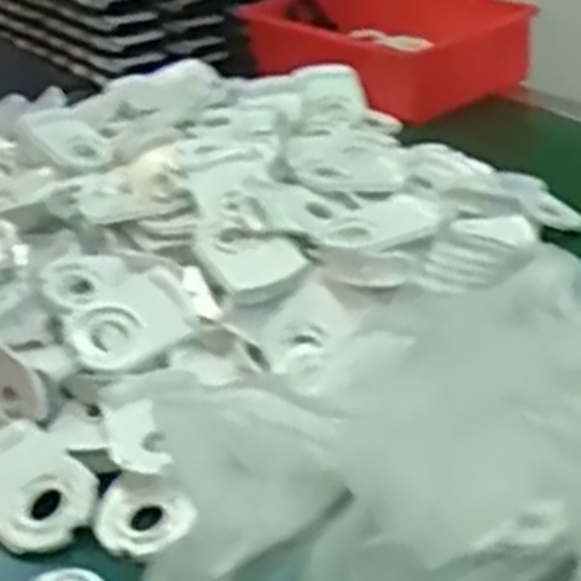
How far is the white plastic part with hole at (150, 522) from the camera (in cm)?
59.3
